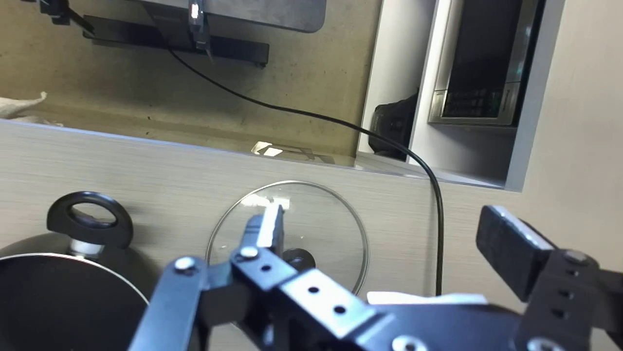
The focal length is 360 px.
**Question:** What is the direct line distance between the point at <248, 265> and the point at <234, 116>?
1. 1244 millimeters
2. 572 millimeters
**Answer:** 1

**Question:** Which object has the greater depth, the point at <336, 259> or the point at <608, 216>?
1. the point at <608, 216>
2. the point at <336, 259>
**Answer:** 1

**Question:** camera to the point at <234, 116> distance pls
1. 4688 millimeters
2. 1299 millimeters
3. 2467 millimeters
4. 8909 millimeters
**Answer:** 2

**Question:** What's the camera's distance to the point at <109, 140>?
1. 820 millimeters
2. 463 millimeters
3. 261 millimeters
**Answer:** 2

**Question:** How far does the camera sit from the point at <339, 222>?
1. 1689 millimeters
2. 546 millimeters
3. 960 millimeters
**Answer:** 2

